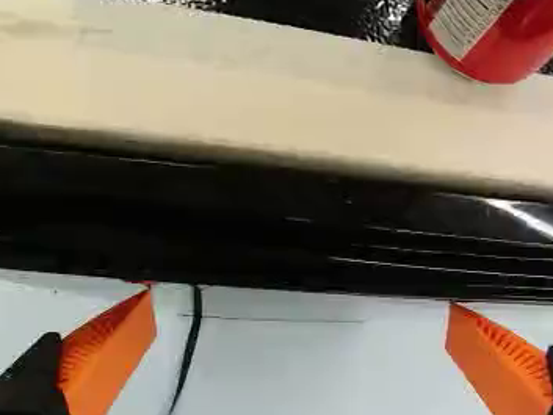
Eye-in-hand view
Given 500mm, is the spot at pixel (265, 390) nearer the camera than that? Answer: no
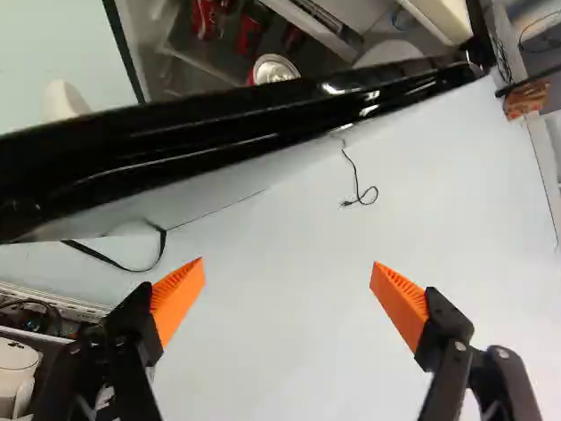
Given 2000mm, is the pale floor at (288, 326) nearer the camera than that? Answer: yes
